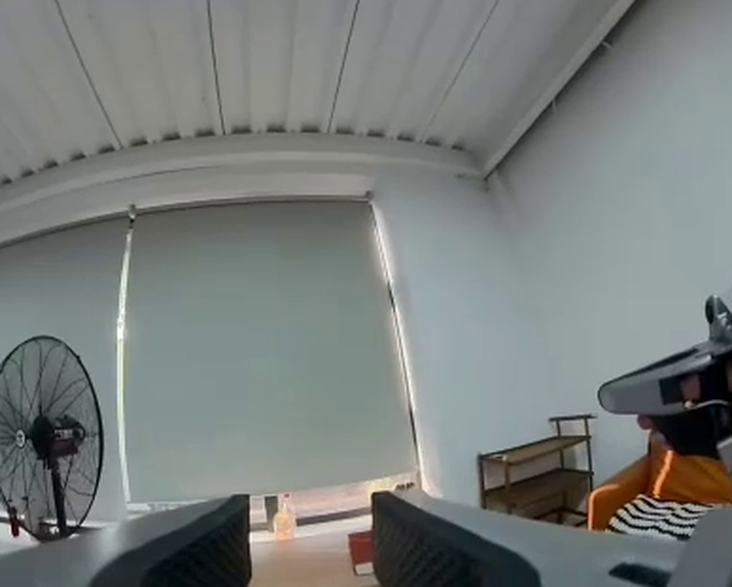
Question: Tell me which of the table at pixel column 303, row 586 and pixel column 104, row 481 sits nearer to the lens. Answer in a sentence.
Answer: The table at pixel column 303, row 586 is nearer the lens.

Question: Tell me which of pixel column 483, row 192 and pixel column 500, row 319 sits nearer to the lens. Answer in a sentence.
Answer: Pixel column 500, row 319 is nearer the lens.

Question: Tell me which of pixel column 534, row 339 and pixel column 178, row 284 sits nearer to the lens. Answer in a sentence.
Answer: Pixel column 178, row 284 is nearer the lens.

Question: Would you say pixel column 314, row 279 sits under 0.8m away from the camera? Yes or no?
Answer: No.

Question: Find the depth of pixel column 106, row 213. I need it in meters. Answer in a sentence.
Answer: The depth is 1.59m.

